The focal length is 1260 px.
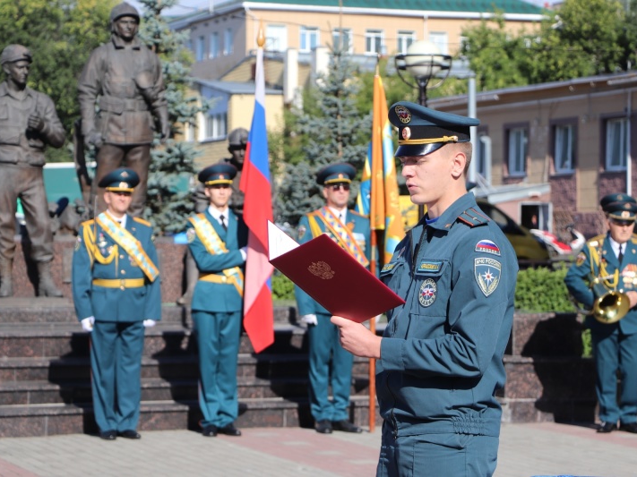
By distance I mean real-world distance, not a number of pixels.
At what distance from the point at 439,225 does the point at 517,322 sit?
742 centimetres

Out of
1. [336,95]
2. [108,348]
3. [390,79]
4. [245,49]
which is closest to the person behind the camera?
[108,348]

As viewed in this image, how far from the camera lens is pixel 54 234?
1385 cm

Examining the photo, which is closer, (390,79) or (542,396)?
(542,396)

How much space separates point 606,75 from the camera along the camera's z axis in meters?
37.3

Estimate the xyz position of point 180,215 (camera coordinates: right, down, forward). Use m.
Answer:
(-2.09, -0.35, 19.13)

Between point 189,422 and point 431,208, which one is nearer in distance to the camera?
point 431,208

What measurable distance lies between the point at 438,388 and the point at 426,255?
0.47 metres

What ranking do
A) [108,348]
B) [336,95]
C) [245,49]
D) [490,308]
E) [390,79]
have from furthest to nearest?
1. [245,49]
2. [390,79]
3. [336,95]
4. [108,348]
5. [490,308]

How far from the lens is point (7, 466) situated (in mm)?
8838

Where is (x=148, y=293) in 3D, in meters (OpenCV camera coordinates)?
(-1.40, 0.45, 10.41)

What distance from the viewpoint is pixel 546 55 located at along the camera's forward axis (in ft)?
182

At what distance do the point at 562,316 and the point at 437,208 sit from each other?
24.8 ft

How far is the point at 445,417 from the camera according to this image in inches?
171

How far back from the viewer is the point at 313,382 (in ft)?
35.2

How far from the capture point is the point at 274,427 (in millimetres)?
11079

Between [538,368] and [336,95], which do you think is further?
[336,95]

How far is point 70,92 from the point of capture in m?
50.3

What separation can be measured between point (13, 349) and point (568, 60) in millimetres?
45966

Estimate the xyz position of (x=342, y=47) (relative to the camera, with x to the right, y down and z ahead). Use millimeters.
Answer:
(441, -3481, 23046)

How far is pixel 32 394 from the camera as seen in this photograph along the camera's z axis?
1064cm

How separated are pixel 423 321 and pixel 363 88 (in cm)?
4544

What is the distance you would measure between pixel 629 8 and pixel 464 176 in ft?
179
